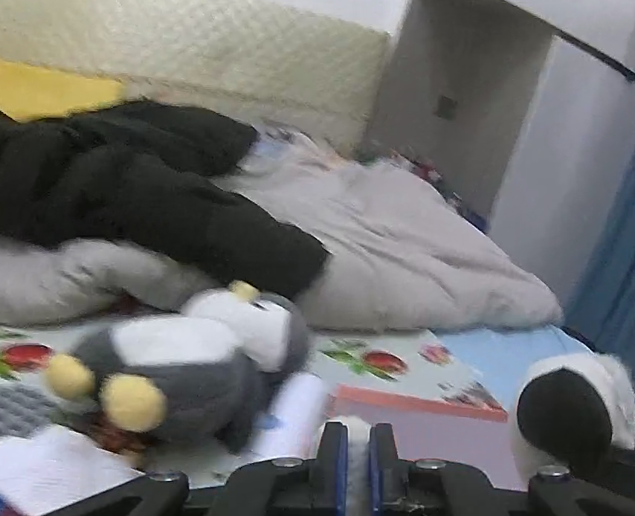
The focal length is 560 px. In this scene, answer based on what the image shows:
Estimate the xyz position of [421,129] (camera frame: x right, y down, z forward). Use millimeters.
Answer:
(445, -565, 2347)

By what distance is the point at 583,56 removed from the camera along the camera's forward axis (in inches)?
75.41

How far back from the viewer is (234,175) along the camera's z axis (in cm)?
114.7

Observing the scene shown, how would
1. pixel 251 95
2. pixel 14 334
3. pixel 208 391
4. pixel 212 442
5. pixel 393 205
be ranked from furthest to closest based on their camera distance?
1. pixel 251 95
2. pixel 393 205
3. pixel 14 334
4. pixel 212 442
5. pixel 208 391

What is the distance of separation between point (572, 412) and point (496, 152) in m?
2.113

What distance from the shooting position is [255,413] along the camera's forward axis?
0.578m

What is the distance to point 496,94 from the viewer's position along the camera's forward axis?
2120mm

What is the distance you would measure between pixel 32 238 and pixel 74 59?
4.203ft

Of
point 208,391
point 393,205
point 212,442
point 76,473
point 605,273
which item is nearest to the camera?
point 76,473

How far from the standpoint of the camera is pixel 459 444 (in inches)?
21.26

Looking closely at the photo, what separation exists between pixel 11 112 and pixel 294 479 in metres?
1.721

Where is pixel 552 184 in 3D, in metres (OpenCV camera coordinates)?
(0.963, -0.321, 2.153)

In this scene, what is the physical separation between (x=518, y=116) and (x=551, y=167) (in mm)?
270

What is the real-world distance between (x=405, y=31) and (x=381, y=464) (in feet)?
7.438

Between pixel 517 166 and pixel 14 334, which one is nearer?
pixel 14 334

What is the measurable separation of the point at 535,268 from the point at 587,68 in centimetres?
91.3

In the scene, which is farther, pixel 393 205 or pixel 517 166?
pixel 517 166

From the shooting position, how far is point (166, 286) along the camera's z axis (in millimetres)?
720

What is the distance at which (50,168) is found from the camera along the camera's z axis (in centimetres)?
74.2

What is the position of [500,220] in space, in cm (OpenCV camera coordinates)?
(72.6, -15.8, 213.7)

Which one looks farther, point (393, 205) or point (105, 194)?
point (393, 205)

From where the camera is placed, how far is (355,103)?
215.3 centimetres

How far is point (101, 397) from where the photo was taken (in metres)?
0.514
